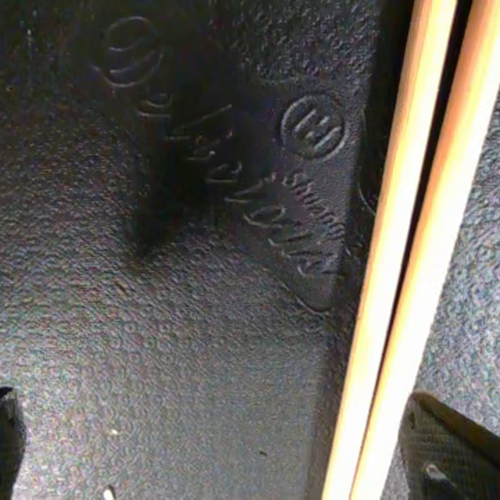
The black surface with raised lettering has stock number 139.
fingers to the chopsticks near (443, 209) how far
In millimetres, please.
68 millimetres.
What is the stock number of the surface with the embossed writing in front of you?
Stock number 139
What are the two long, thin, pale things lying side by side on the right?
They look like a pair of wooden chopsticks.
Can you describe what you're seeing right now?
I see two pale wooden sticks lying side by side on a textured black surface with raised lettering, with dark parts of what is probably my gripper at the lower edges.
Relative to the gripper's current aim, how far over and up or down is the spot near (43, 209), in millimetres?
40 millimetres to the left, then 33 millimetres up.
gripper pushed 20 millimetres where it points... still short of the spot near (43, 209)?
Yep.
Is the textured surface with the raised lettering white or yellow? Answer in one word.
Black
